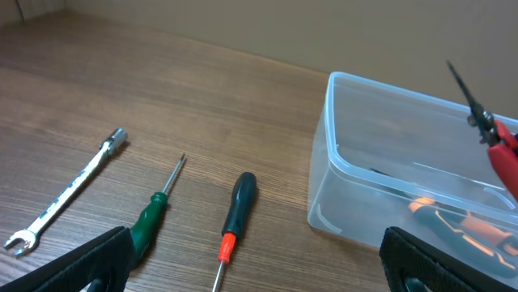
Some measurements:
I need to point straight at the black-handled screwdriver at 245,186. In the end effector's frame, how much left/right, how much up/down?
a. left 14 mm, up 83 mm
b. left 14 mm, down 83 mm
b
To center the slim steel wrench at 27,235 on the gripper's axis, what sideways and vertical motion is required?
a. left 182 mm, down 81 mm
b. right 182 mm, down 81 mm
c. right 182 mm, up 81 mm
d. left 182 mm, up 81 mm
a
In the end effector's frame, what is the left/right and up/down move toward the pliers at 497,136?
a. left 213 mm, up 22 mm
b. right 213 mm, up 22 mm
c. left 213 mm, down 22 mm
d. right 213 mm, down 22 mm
d
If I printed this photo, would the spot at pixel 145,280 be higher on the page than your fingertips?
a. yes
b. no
b
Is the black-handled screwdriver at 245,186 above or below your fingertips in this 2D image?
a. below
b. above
b
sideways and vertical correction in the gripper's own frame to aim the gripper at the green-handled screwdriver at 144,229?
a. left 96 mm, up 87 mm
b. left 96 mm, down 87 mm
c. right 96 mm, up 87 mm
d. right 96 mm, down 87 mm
b
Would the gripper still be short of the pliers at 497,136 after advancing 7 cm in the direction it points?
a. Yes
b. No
a
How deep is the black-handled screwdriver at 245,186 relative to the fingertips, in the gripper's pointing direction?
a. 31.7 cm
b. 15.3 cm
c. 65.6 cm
b
